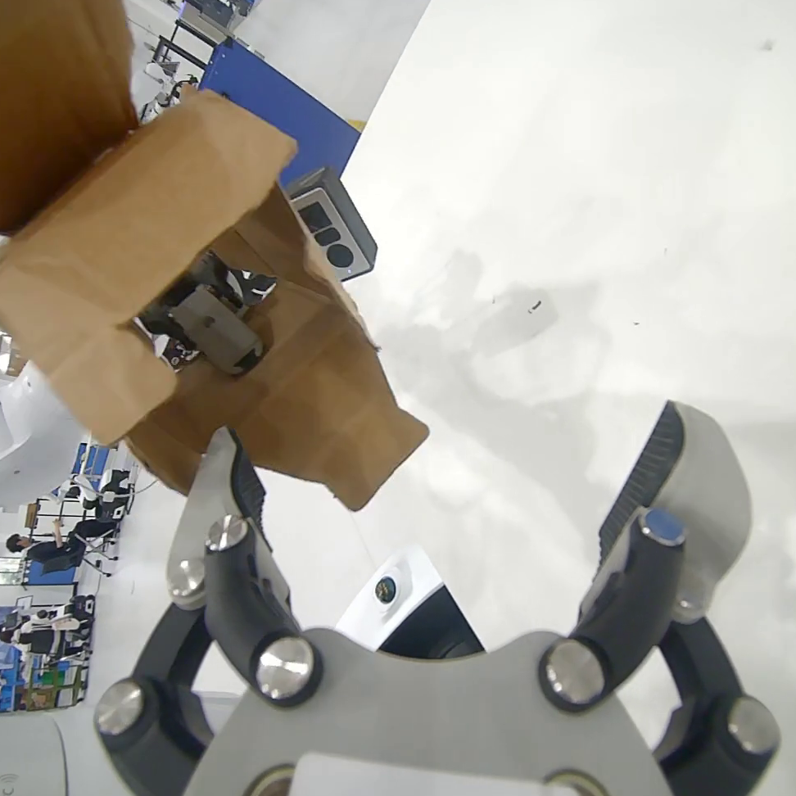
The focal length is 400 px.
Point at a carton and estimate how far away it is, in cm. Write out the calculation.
Pixel: (106, 206)
Edge pixels: (19, 346), (268, 125)
Size in pixels = √((268 - 19)² + (346 - 125)²) = 333 px
Physical size ≈ 7.7 cm
Depth = focal length · physical size / size in pixels = 400 · 7.7 / 333 = 9.2 cm
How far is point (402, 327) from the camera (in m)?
0.41
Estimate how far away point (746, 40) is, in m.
0.23
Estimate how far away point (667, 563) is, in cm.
6.6
